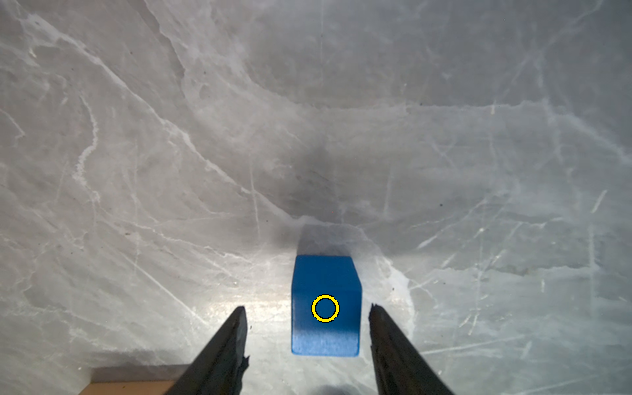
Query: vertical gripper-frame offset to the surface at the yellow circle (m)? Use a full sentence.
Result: The TCP, moving up or down in the tool frame to center on the surface at the yellow circle, needs to go 0.005m up.
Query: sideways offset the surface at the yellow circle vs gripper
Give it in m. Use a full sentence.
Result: The sideways correction needed to align the end effector with the surface at the yellow circle is 0.008m to the right.
